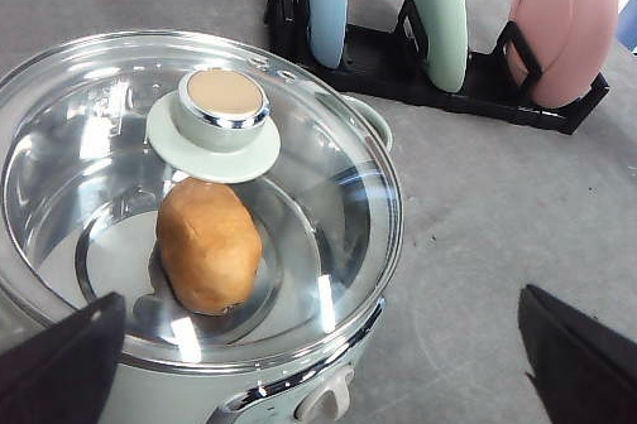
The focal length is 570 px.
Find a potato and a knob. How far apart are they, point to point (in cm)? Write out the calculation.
Potato: at (209, 245), depth ≈ 33.9 cm
Knob: at (223, 105), depth ≈ 28.4 cm
Offset in the image plane ≈ 7.9 cm
Depth offset = 33.9 - 28.4 = 5.5 cm
Total distance = sqrt(offset in the image plane^2 + depth offset^2) = sqrt(7.9^2 + 5.5^2) = 9.6 cm
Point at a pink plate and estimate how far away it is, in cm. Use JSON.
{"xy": [561, 15], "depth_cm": 65.5}
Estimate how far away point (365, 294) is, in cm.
31.5
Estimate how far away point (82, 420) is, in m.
0.10
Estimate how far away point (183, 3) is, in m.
0.68
